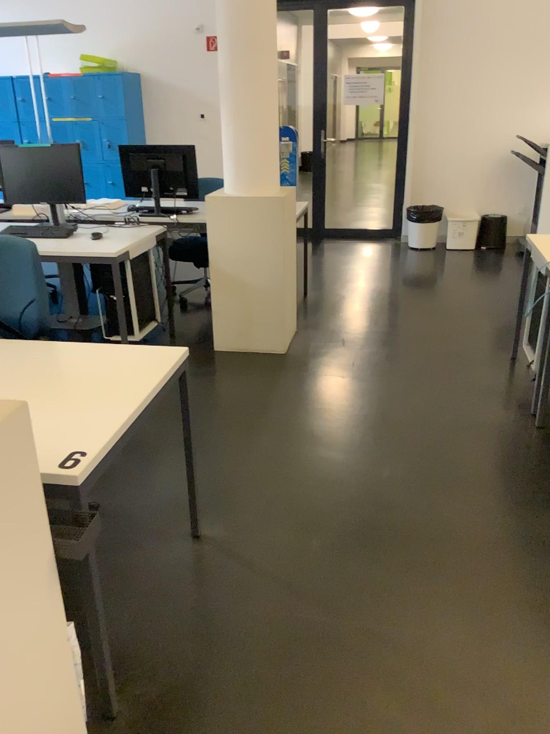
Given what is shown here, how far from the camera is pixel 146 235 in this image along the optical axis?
13.1 ft

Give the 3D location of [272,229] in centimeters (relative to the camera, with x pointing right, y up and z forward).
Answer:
(-2, 80, 383)

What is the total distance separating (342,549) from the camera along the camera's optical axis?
230cm

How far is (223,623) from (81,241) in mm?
2544

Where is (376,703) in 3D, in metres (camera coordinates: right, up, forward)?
(0.26, -0.87, 1.71)

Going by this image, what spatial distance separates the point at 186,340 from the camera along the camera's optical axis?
4349 mm

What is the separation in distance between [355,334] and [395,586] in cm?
244

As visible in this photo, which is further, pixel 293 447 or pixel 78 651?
pixel 293 447

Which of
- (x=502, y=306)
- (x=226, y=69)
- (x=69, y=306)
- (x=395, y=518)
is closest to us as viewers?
(x=395, y=518)

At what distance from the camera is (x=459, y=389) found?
351cm

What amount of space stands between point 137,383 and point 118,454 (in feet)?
3.68

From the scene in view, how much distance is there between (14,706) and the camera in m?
1.23

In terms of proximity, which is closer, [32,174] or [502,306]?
[32,174]

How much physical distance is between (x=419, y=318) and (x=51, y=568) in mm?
3690

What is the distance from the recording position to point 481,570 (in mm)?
2174

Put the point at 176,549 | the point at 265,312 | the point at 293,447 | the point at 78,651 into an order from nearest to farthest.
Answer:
the point at 78,651, the point at 176,549, the point at 293,447, the point at 265,312

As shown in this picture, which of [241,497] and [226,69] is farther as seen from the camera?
[226,69]

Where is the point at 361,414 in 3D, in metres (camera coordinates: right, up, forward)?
(0.43, -0.24, 3.28)

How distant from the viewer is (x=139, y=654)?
187cm

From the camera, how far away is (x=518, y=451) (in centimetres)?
289

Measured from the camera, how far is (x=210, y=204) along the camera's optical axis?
388cm

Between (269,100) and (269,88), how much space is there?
6 centimetres

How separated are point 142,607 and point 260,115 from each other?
2793 millimetres
